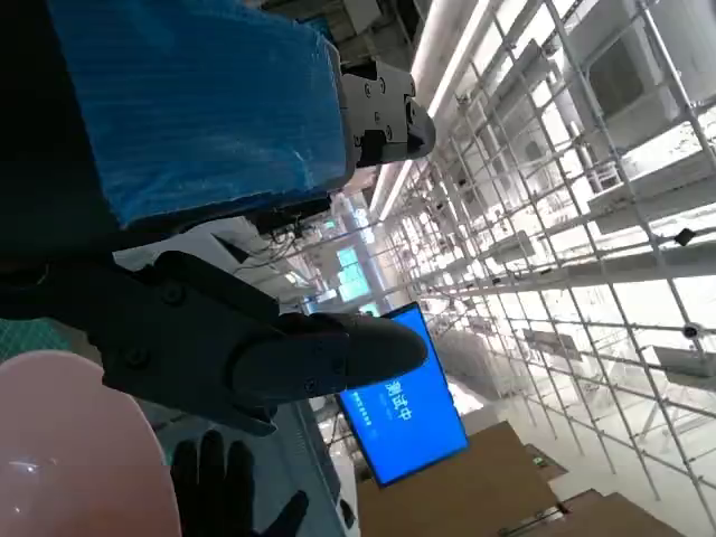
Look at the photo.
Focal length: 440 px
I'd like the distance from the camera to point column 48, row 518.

30.1 centimetres.

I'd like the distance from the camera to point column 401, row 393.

143.7 centimetres.

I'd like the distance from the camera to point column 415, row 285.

643.6 centimetres.

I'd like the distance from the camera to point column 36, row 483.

29.5 centimetres.

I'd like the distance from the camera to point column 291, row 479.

108.9 centimetres.

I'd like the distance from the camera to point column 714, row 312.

272.5 centimetres.

